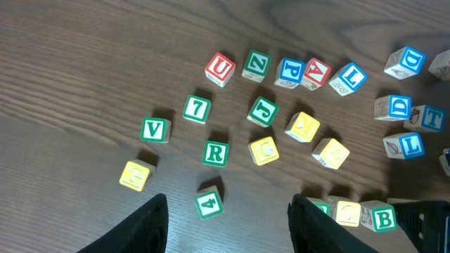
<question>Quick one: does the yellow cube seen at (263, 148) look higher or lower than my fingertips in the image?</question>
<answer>The yellow cube seen at (263, 148) is higher in the image.</answer>
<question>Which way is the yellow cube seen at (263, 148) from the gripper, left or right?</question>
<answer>Going by the photo, right.</answer>
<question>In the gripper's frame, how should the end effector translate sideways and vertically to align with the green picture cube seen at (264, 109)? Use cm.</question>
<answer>Move the gripper 4.9 centimetres right and 3.8 centimetres down.</answer>
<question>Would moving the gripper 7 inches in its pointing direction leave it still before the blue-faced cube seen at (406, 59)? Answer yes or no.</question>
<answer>yes</answer>
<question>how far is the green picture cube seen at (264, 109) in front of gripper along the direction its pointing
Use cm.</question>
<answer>That'd be 20.5 centimetres.</answer>
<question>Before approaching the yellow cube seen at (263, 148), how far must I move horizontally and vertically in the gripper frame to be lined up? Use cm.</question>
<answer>To line the gripper up with the yellow cube seen at (263, 148) in its own frame, it should move 4.7 centimetres right and 8.1 centimetres down.</answer>
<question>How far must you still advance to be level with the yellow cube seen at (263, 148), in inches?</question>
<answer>Something like 7.1 inches.</answer>
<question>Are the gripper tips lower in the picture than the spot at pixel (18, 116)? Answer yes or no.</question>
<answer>Yes.</answer>
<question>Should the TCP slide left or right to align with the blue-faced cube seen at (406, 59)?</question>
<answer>Pretty sure it's right.</answer>
